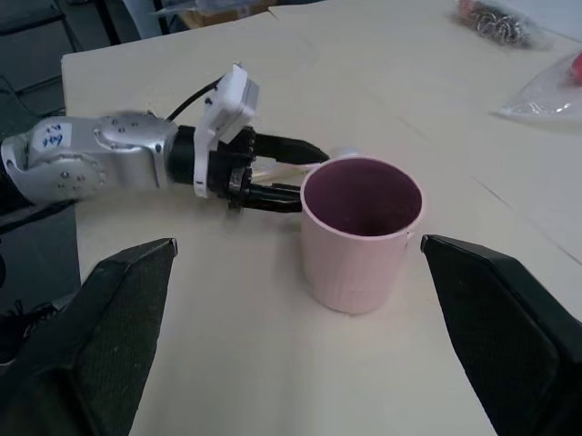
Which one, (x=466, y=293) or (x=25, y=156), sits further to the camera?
(x=25, y=156)

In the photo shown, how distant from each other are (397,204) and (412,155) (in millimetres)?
181

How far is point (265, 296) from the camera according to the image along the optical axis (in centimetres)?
29.6

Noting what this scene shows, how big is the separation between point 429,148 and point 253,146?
0.224m

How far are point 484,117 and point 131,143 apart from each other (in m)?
0.417

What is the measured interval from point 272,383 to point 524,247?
9.94 inches

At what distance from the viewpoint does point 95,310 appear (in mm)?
63

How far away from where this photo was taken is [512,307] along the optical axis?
66 mm

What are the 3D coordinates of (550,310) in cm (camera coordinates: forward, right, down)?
(6.3, 4.7, 1.7)

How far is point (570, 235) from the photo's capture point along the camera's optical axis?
325mm

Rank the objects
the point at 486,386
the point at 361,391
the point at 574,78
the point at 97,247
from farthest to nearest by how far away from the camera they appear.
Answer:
the point at 574,78
the point at 97,247
the point at 361,391
the point at 486,386

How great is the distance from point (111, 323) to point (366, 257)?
0.574ft

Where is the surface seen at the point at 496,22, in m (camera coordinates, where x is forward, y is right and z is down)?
(0.574, 0.344, -0.318)

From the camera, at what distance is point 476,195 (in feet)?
1.195

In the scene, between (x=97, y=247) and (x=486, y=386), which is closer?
(x=486, y=386)

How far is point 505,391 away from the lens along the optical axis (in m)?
0.068

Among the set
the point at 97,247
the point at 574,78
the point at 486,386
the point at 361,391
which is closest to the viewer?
the point at 486,386

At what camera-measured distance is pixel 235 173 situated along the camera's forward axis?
0.284 metres

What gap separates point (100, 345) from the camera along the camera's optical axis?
6.1 centimetres

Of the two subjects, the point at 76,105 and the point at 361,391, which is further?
the point at 76,105

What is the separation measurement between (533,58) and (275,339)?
57.4cm

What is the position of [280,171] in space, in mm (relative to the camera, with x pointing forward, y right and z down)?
(368, -5, -47)

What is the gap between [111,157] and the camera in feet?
0.912
